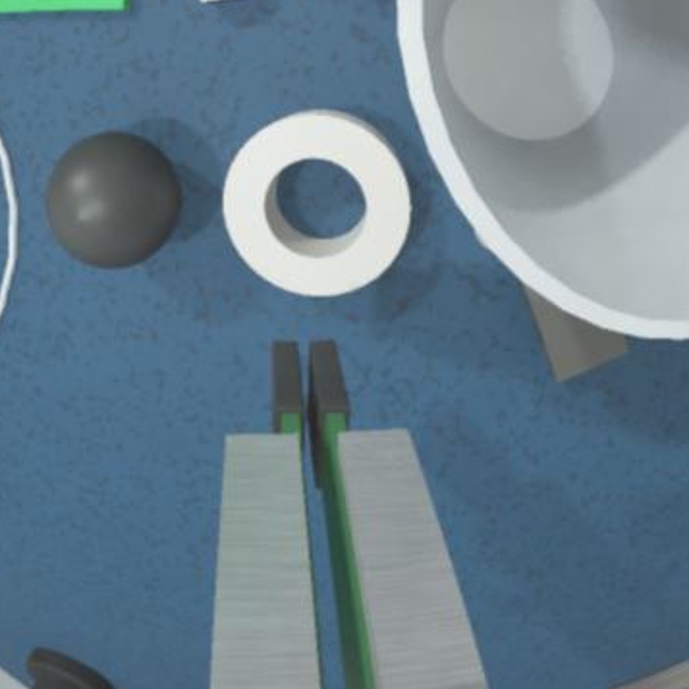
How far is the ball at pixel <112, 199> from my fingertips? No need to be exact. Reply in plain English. The Euclidean distance from the gripper fingertips to the ball at pixel <112, 199> is 7 centimetres.
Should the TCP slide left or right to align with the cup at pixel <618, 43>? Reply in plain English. Relative to the gripper, the cup at pixel <618, 43> is on the right.
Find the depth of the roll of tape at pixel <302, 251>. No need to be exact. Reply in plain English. The image puts the roll of tape at pixel <302, 251> at a depth of 17 centimetres.
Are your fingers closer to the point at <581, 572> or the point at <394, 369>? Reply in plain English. The jaws are nearer to one of the point at <581, 572> and the point at <394, 369>, namely the point at <394, 369>.
